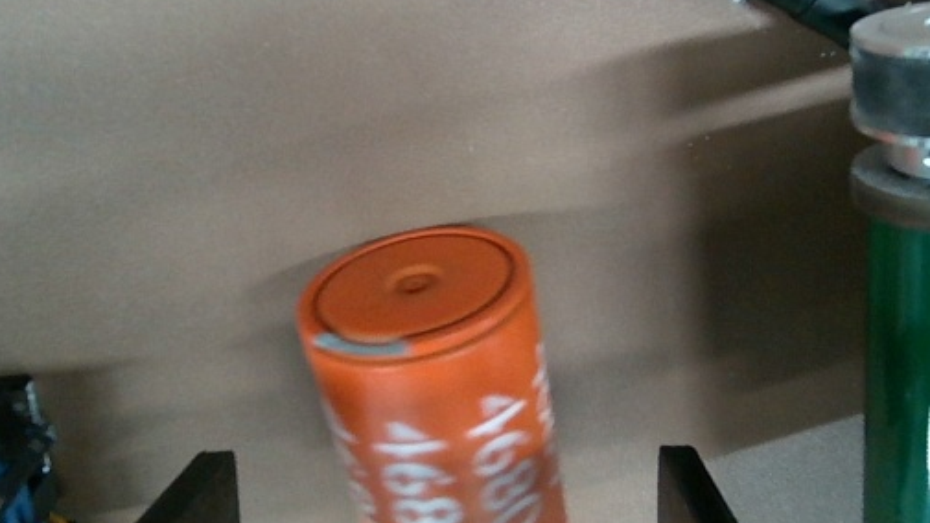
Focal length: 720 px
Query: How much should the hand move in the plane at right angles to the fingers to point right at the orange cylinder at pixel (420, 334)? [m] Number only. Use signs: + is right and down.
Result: [-0.003, -0.040]
